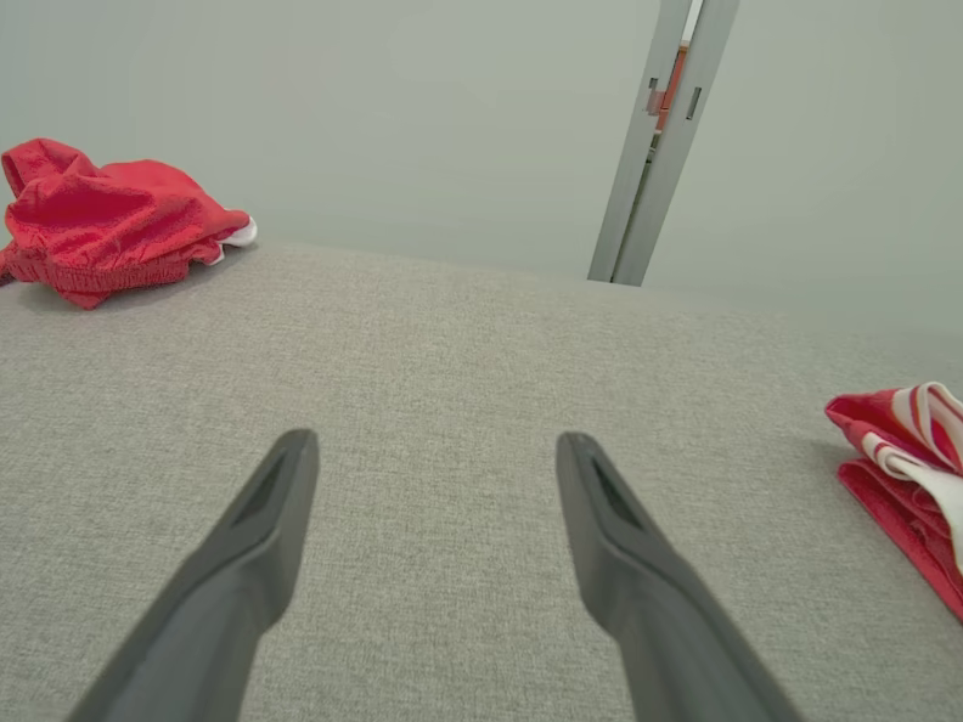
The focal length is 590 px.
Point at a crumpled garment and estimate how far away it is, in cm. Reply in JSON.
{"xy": [110, 225], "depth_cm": 35.4}
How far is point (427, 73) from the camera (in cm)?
67.4
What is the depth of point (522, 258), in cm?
78.7
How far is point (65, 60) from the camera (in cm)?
69.1
